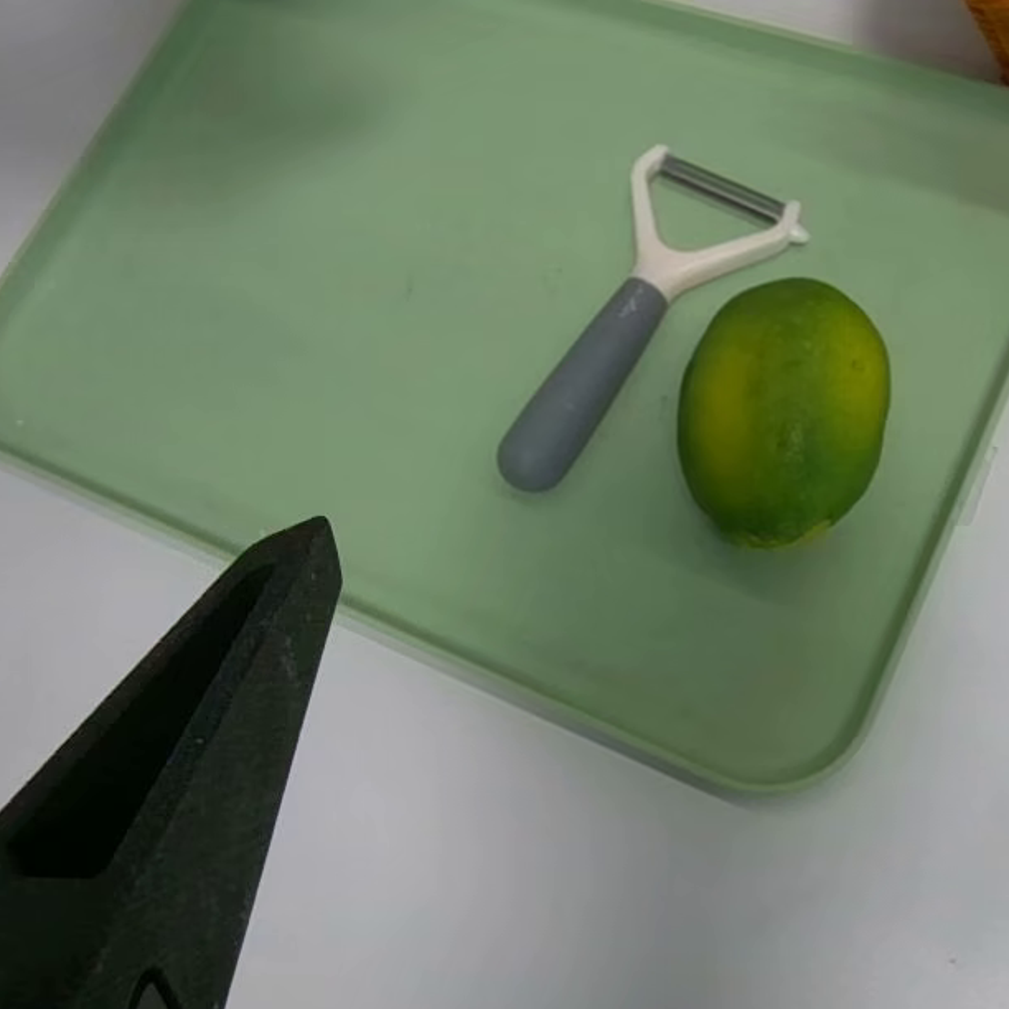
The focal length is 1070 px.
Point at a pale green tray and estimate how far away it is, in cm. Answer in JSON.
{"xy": [322, 259], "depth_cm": 41.8}
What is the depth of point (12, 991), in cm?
6.4
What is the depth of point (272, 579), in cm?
10.5
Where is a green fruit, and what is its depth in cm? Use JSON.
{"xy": [783, 404], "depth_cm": 30.2}
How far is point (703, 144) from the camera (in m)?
0.407
